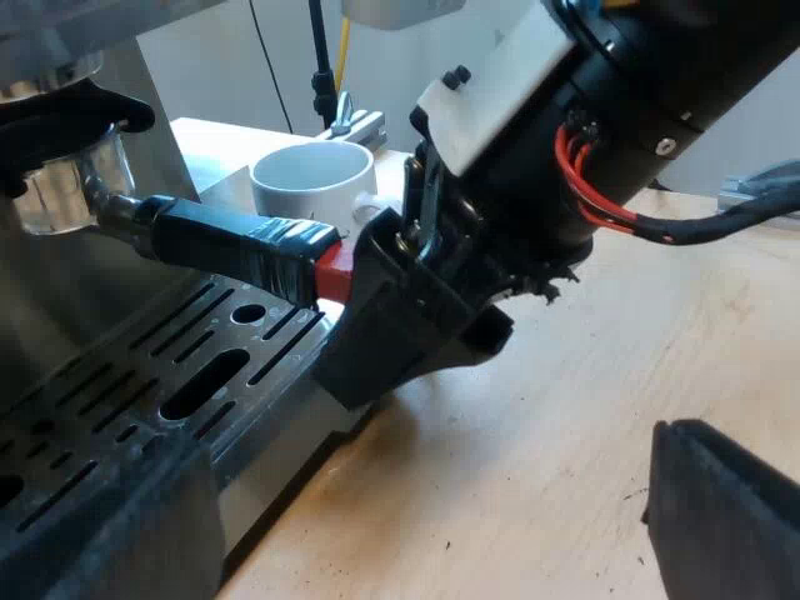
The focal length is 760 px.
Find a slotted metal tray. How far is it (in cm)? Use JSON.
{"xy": [186, 386], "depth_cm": 37.4}
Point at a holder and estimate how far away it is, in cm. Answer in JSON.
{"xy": [63, 186], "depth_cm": 29.0}
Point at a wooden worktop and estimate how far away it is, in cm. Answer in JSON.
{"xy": [600, 400], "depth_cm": 42.3}
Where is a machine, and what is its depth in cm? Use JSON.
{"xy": [74, 299], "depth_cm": 39.1}
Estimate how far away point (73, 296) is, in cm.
39.0
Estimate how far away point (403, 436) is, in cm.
41.0
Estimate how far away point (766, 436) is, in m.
0.392
